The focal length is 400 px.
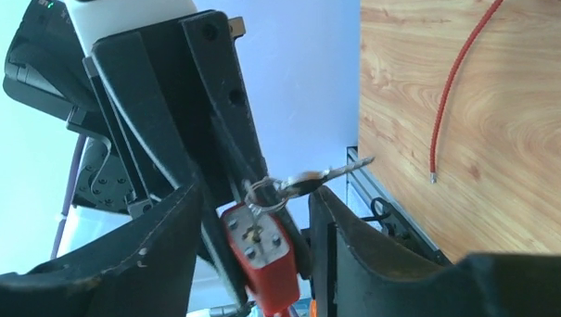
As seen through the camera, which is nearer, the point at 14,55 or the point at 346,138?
the point at 14,55

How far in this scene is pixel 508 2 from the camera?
31.2cm

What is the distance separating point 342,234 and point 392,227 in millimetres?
506

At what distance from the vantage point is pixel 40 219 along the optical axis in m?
0.765

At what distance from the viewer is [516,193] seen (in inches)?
12.94

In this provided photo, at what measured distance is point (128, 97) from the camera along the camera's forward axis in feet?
0.543

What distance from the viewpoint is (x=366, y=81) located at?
2.154ft

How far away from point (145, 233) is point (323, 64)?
674 millimetres

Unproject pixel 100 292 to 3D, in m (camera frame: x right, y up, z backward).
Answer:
(-0.029, -0.022, -0.064)

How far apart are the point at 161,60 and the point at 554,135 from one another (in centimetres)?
26.9

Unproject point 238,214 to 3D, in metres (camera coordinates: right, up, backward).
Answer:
(-0.016, -0.021, -0.154)

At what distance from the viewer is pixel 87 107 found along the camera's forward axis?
0.846 ft

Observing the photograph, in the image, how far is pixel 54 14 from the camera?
0.225 meters

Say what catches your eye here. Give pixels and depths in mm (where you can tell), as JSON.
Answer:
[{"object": "padlock", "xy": [260, 259], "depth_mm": 141}, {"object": "dangling spare key", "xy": [323, 175]}]

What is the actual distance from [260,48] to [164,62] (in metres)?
0.546

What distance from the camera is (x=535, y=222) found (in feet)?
1.019

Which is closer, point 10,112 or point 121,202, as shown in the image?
point 121,202

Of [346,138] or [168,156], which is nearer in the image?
[168,156]
